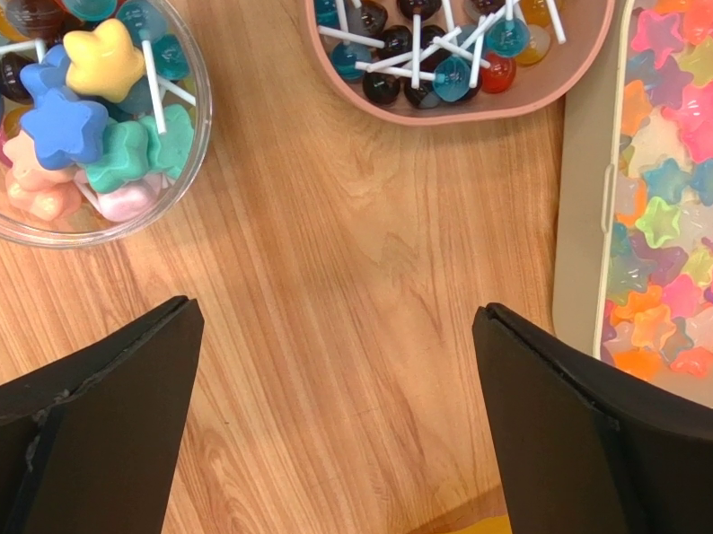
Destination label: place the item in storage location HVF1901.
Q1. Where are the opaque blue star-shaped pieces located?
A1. The opaque blue star-shaped pieces are in the clear round container at the upper left.

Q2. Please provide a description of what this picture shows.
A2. The picture shows two dark gripper fingers over a wood-grain surface, with containers of colorful star-shaped pieces and small lollipop-like items around the edges.

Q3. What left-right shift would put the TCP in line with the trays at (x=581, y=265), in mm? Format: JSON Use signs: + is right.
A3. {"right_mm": 97}

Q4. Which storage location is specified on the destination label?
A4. The specified storage location is HVF1901.

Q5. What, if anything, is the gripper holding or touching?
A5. Nothing.

